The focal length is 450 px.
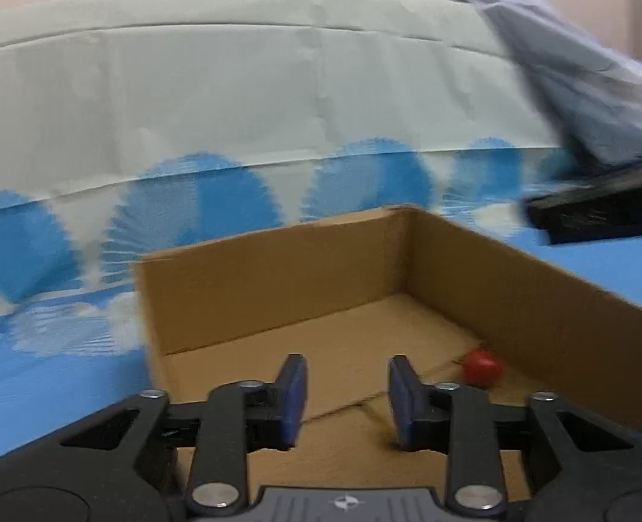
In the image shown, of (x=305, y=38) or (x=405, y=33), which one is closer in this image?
(x=305, y=38)

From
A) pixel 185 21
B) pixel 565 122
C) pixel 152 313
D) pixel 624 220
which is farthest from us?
pixel 565 122

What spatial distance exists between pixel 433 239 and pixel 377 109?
1.243 feet

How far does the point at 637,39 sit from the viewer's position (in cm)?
213.9

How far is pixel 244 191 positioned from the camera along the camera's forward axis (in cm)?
64.2

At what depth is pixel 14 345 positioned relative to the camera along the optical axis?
46.2 centimetres

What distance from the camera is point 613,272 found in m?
0.56

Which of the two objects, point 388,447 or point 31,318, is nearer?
point 388,447

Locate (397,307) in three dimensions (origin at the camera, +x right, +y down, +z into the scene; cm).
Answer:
(8.1, 5.0, 47.4)

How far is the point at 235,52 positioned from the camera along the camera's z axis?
1.993ft

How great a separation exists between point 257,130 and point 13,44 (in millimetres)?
393

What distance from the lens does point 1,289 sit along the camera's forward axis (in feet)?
1.60

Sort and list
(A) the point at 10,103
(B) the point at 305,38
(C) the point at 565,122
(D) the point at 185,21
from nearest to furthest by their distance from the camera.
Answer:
1. (A) the point at 10,103
2. (D) the point at 185,21
3. (B) the point at 305,38
4. (C) the point at 565,122

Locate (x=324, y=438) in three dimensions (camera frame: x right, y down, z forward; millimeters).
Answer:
(1, 130, 311)

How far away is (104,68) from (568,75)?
94.9 centimetres

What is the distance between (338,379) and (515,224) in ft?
1.76

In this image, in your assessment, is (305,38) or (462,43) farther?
(462,43)

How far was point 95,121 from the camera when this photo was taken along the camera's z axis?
1.721 feet

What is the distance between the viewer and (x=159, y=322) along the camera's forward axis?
0.38 m

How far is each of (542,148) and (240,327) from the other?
86.1 centimetres

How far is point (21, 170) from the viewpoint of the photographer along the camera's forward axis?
48.3cm

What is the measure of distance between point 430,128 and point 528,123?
309 millimetres

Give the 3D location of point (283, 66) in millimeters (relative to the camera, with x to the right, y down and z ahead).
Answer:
(-62, -299, 647)
